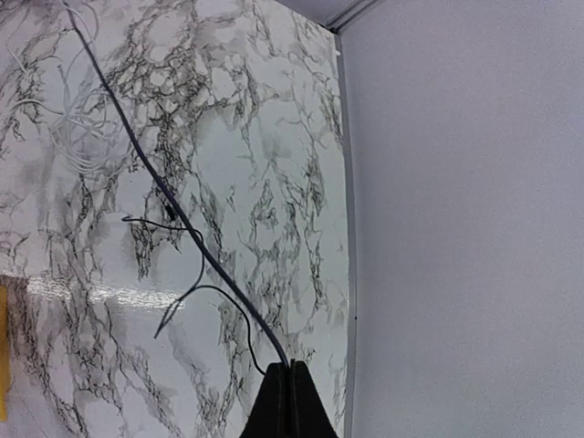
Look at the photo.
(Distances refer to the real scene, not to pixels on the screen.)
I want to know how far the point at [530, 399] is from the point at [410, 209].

0.328 m

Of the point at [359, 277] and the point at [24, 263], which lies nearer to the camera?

the point at [24, 263]

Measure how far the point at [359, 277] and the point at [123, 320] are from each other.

0.368 m

